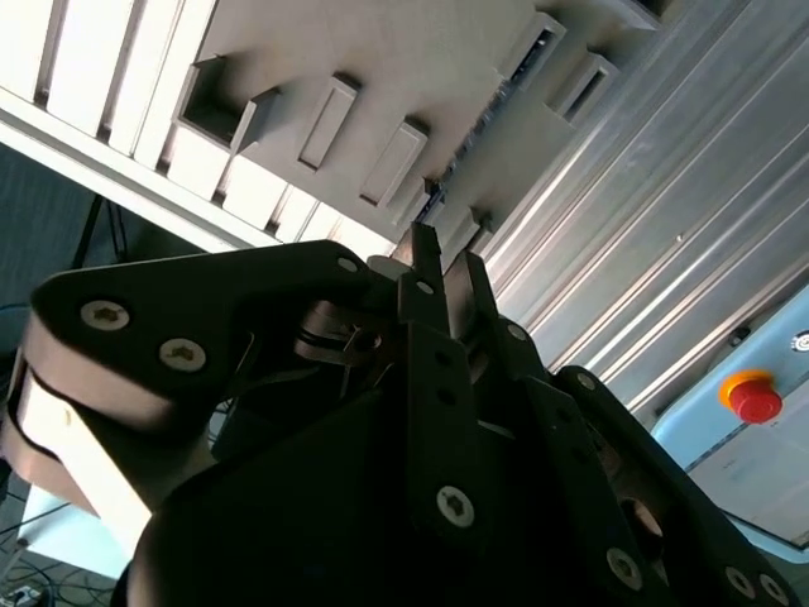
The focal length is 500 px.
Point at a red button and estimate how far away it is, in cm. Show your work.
Position in the image: (756, 404)
Opposite edges: (740, 384), (770, 420)
Apparent size = √((770 - 740)² + (420 - 384)²) = 47 px
Real size ≈ 3.0 cm
Depth = focal length × real size / apparent size = 500 × 3.0 / 47 = 31.9 cm
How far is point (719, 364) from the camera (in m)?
0.352
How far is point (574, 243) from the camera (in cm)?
34.1
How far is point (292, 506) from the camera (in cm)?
6.4
